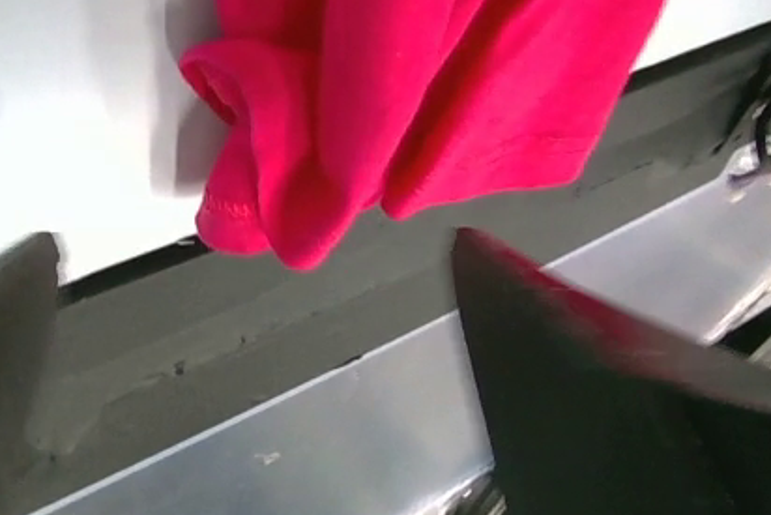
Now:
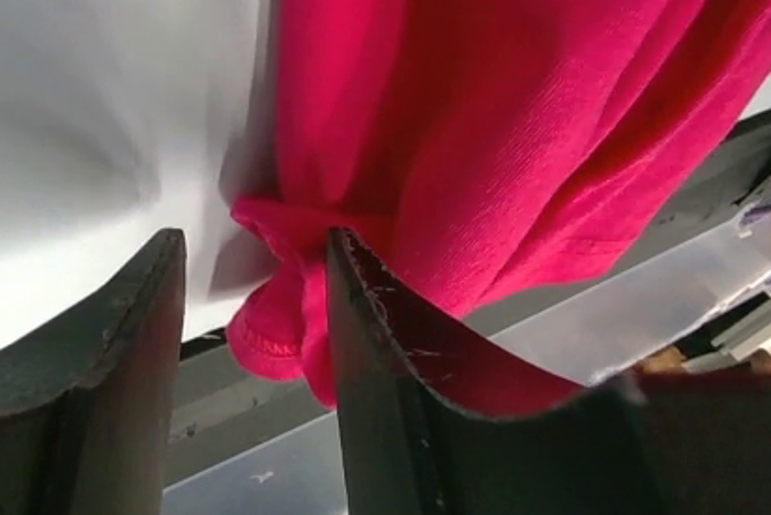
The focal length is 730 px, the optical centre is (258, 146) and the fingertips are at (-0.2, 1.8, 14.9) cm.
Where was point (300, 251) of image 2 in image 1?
[244, 86]
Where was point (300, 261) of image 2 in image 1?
[245, 96]
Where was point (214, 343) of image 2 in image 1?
[191, 252]
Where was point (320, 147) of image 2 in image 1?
out of view
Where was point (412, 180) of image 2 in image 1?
[330, 3]
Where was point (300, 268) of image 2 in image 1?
[246, 104]
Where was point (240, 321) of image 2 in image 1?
[204, 195]
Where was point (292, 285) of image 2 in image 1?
[243, 134]
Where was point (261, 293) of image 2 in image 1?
[219, 159]
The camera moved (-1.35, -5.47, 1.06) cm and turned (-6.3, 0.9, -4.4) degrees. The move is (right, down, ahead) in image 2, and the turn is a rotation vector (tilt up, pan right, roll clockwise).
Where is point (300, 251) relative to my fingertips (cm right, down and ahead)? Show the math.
Same point in image 1: (244, 86)
Lens distortion: small
Without the rotation = (244, 86) rotated by (6.3, -0.9, 4.4) degrees = (240, 3)
Parallax in y = 3 - 251 = -248 px
Pixels from centre = 3 - 146 = -143 px
Depth = (focal length * move down - pixels from centre * move ahead) / parallax = (730 * (-5.47) - (-143) * 1.06) / (-248) = (-3993.1 - (-151.58)) / (-248) = -3841.52 / (-248) = 15.5 cm
Right of the camera = (x - centre x) * depth / focal length = (300 - 258) * 15.5 / 730 = 0.9 cm
Down from the camera = (y - centre y) * depth / focal length = (251 - 146) * 15.5 / 730 = 2.2 cm
From the fingertips = (right, down, depth) - fingertips = (0.9, 2.2, 15.5) - (-0.2, 1.8, 14.9) = (1.1, 0.4, 0.6) cm
Between the fingers? yes
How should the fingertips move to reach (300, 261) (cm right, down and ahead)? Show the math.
Same point in image 1: (245, 96)
Lens distortion: small
Without the rotation = (245, 96) rotated by (6.3, -0.9, 4.4) degrees = (240, 13)
Parallax in y = 13 - 261 = -248 px
Pixels from centre = 13 - 146 = -133 px
Depth = (focal length * move down - pixels from centre * move ahead) / parallax = (730 * (-5.47) - (-133) * 1.06) / (-248) = (-3993.1 - (-140.98)) / (-248) = -3852.12 / (-248) = 15.5 cm
Right of the camera = (x - centre x) * depth / focal length = (300 - 258) * 15.5 / 730 = 0.9 cm
Down from the camera = (y - centre y) * depth / focal length = (261 - 146) * 15.5 / 730 = 2.4 cm
From the fingertips = (right, down, depth) - fingertips = (0.9, 2.4, 15.5) - (-0.2, 1.8, 14.9) = (1.1, 0.6, 0.6) cm
Between the fingers? yes
